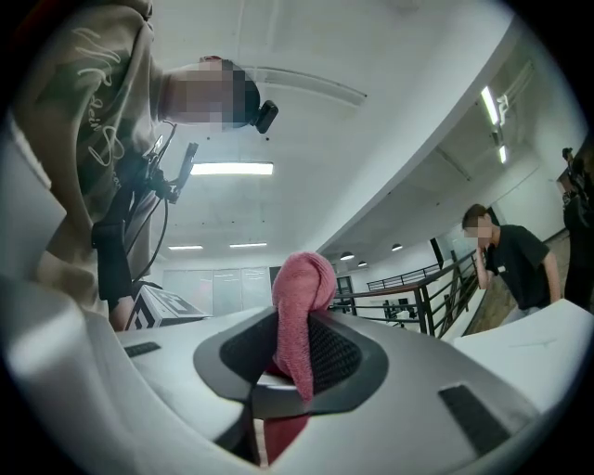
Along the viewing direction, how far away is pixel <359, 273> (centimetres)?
Pixel <359, 273> sits about 816.4 cm away.
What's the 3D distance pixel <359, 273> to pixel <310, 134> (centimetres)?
Straight line: 825.2 cm.
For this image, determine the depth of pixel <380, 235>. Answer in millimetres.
Depth: 5985 mm.
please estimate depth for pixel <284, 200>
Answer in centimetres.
Around 384.9 cm.
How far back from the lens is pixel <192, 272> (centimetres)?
I'd estimate 451.7 cm.
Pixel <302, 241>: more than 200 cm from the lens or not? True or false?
true
